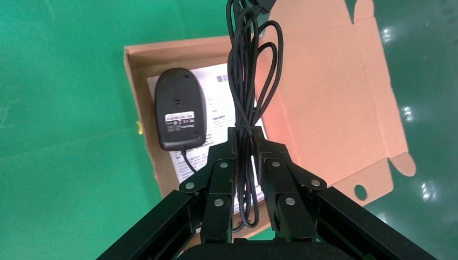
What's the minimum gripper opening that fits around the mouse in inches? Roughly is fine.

approximately 2 inches

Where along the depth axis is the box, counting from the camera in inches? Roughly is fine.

approximately 11 inches

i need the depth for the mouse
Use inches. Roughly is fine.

approximately 11 inches

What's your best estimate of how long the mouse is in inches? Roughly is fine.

approximately 4 inches

